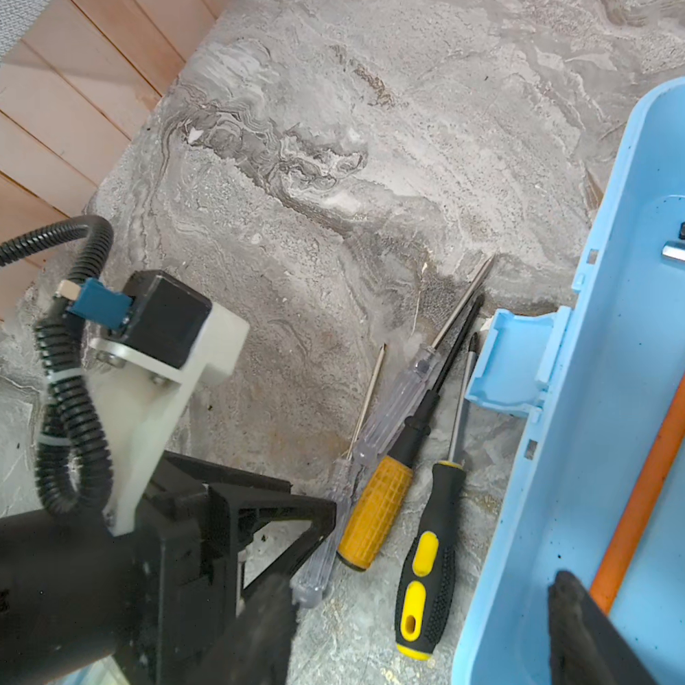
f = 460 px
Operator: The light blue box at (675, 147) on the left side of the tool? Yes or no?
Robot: No
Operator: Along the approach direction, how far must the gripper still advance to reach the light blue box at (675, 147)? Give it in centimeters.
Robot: Approximately 18.5 centimeters.
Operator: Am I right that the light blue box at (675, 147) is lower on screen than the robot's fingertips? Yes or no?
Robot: No.
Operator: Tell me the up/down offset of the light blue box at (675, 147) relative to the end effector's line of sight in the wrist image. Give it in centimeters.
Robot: Estimate: 6.3 centimeters up.
